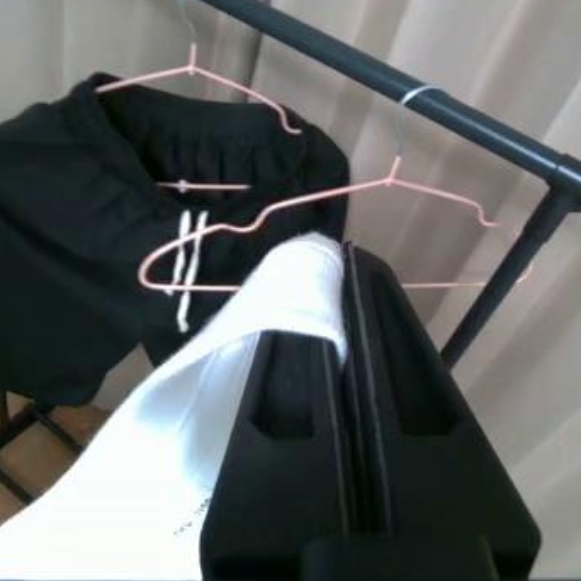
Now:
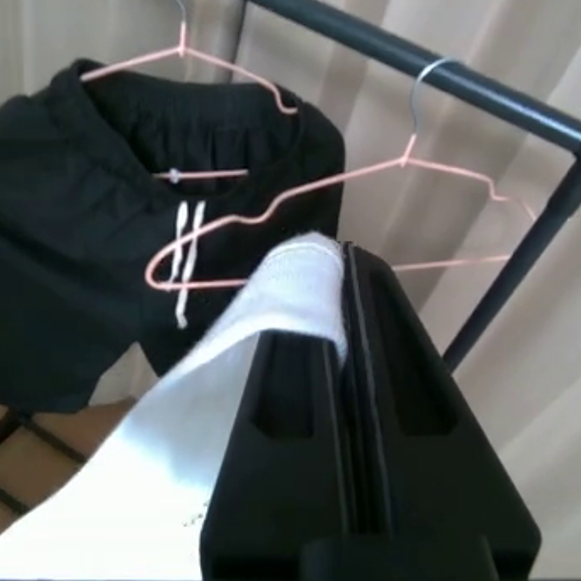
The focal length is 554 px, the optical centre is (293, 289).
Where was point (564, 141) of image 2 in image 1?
[536, 169]
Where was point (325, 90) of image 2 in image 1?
[336, 115]
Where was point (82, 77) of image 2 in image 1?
[97, 89]
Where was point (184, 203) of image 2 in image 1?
[187, 211]
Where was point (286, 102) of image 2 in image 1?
[291, 123]
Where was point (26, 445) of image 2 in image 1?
[40, 440]
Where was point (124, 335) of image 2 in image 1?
[129, 334]
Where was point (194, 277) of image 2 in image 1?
[196, 282]
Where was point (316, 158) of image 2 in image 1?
[318, 177]
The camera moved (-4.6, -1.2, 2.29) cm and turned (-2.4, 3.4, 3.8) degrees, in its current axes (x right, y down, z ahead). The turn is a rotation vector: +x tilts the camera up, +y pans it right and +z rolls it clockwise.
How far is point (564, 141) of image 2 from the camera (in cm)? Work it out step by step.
In image 1: (536, 169)
Lens distortion: small
Without the rotation = (536, 169) rotated by (2.4, -3.4, -3.8) degrees = (491, 133)
Shift in x = 491 - 564 = -73 px
Pixels from centre = 491 - 293 = 198 px
Depth = (focal length * move right - pixels from centre * move ahead) / shift = (554 * (-4.6) - 198 * 2.29) / (-73) = (-2548.4 - 453.42) / (-73) = -3001.82 / (-73) = 41.1 cm
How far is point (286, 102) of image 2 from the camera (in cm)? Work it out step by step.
In image 1: (291, 123)
Lens distortion: small
Without the rotation = (291, 123) rotated by (2.4, -3.4, -3.8) degrees = (246, 99)
Shift in x = 246 - 286 = -40 px
Pixels from centre = 246 - 293 = -47 px
Depth = (focal length * move right - pixels from centre * move ahead) / shift = (554 * (-4.6) - (-47) * 2.29) / (-40) = (-2548.4 - (-107.63)) / (-40) = -2440.77 / (-40) = 61.0 cm
